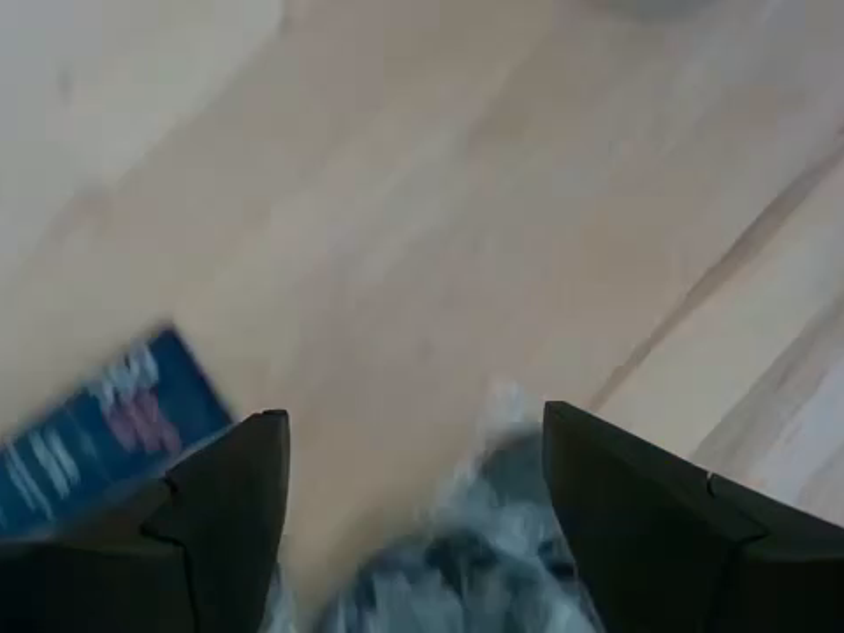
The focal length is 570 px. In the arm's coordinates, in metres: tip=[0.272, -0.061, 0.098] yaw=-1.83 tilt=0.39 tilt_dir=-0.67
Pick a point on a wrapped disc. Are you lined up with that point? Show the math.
Wrapped disc: pixel (479, 530)
Spot straight below the gripper: (342, 375)
Error right in the picture ≈ 0.051 m
Error up in the picture ≈ -0.060 m
Picture right, in the arm's axes = (cos(yaw), sin(yaw)) = (cos(-1.83), sin(-1.83)) = (-0.256, -0.967)
Picture up, in the arm's axes = (-sin(yaw), cos(yaw)) = (0.967, -0.256)
Move = error right * picture right + error up * picture up = 0.051 * (-0.256, -0.967) + (-0.060) * (0.967, -0.256) = (-0.071, -0.034) m
Target = tip + move = (0.272, -0.061) + (-0.071, -0.034) = (0.201, -0.095) m
Distance to move = sqrt((-0.071)^2 + (-0.034)^2) = 0.079 m
Lined up (within 0.02 m)? 0.079 >= 0.02, so no
